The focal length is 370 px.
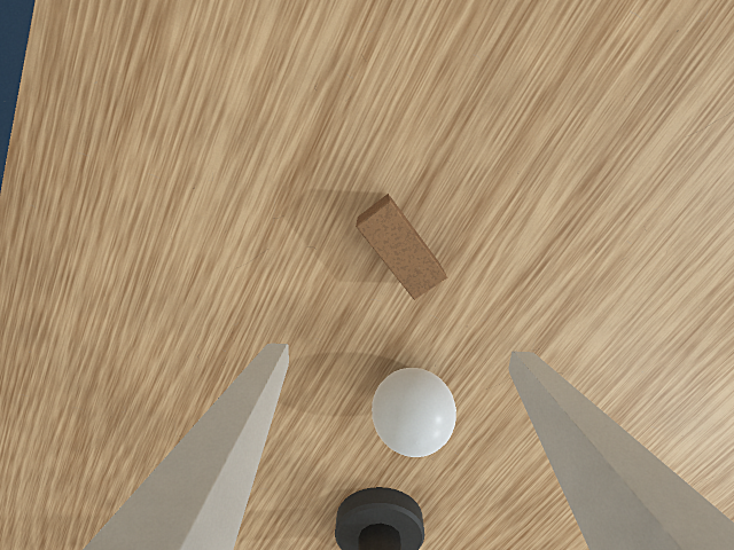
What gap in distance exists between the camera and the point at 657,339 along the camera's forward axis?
1.008ft

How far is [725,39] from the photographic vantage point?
233 mm

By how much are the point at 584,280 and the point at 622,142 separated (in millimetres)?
102

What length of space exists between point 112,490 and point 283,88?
0.422 metres

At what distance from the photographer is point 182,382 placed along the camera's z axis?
32.9cm

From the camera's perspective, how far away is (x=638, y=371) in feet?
1.045

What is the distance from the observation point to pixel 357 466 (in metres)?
0.361

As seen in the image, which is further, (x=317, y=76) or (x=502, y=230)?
(x=502, y=230)

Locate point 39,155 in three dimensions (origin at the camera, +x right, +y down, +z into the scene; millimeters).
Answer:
(-234, -86, 264)

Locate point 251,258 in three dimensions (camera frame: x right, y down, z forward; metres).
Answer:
(-0.090, -0.013, 0.288)

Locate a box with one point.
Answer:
(400, 246)

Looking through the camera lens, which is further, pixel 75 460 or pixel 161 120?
pixel 75 460

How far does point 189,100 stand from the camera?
25.0cm

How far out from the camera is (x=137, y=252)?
0.288 m

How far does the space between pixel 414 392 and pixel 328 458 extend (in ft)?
0.479

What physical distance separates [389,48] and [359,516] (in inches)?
15.64

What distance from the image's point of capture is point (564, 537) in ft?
1.283

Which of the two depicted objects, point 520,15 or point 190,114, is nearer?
point 520,15

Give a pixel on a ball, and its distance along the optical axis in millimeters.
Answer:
[413, 411], 264 millimeters
